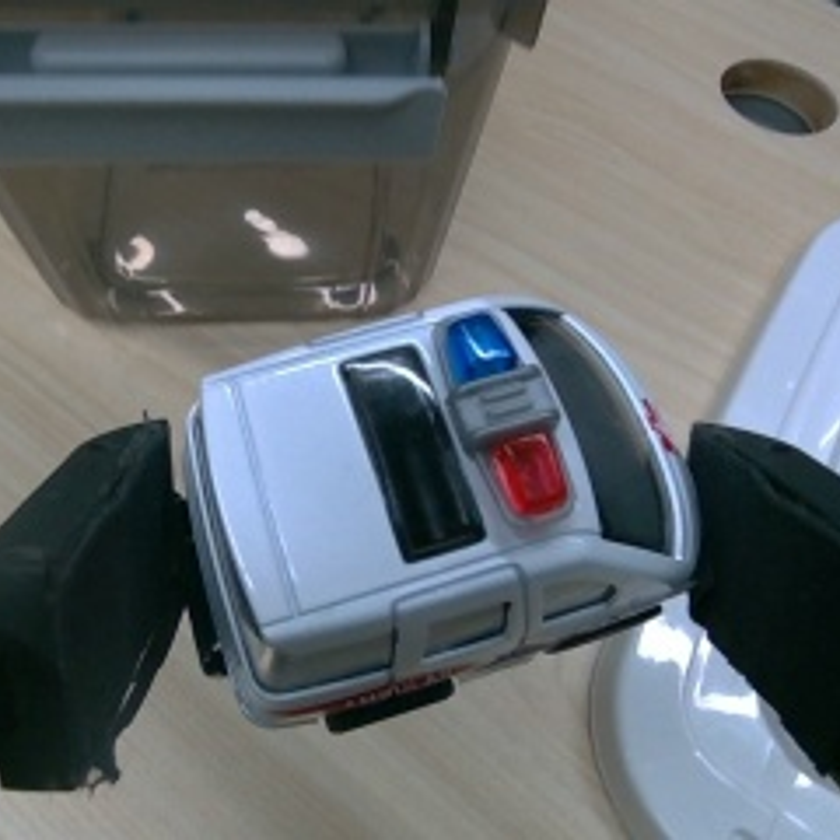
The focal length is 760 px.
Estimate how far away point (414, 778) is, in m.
0.184
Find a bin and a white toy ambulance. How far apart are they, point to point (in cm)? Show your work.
Bin: pixel (183, 159), depth ≈ 13.6 cm
White toy ambulance: pixel (446, 502), depth ≈ 7.3 cm
Gap in the image plane ≈ 6.8 cm
Depth gap = 13.6 - 7.3 = 6.3 cm
Total distance = √(gap in the image plane² + depth gap²) = √(6.8² + 6.3²) = 9.3 cm
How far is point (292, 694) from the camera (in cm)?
7.5
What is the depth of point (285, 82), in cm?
12.7
